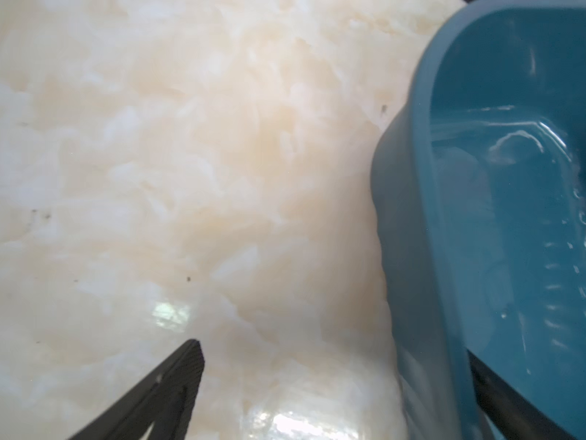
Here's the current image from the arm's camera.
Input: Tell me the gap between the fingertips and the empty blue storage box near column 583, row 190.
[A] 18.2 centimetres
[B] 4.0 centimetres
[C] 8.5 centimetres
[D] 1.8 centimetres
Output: A
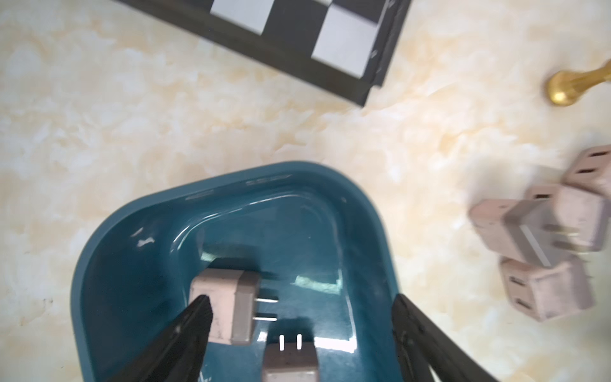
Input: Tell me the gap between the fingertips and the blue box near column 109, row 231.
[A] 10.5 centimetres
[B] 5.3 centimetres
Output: A
